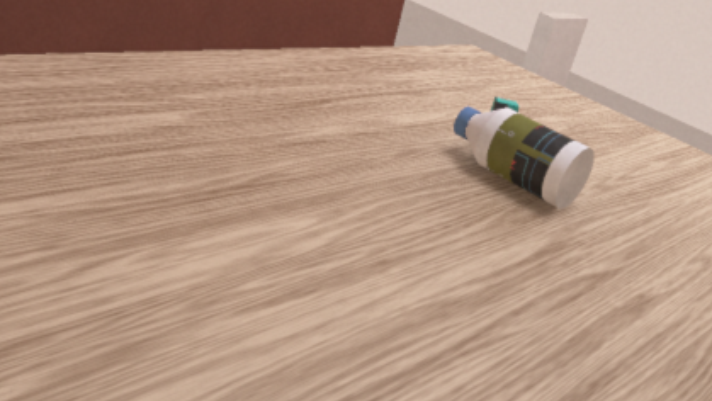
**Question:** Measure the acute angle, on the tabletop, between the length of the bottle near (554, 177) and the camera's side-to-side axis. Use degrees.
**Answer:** 44°.

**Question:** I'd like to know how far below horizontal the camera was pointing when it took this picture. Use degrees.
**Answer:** 25°.

